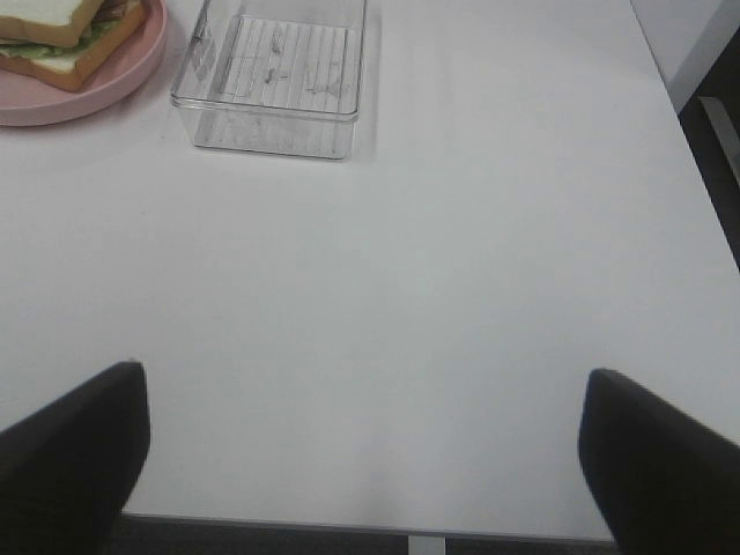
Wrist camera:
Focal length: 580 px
Aiming the tool tip at the bread at pixel x=65, y=69 without moving forward requires 22.3 cm left and 4.7 cm up.
Only counting the approach direction, the bread at pixel x=65, y=69 is forward of the fingertip plane by 36.5 cm.
Measured at the fingertips, my distance to the pink plate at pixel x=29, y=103 is 44.1 cm.
